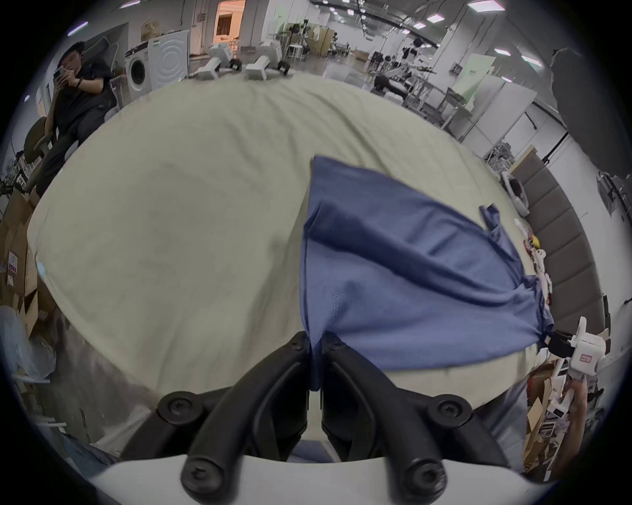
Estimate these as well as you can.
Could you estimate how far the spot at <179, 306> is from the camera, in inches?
5.9 inches
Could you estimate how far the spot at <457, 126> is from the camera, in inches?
97.8 inches
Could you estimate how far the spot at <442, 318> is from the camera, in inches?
8.4 inches
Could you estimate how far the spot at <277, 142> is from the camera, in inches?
11.4 inches
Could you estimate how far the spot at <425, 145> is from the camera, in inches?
19.4 inches
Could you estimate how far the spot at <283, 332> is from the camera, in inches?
6.6 inches
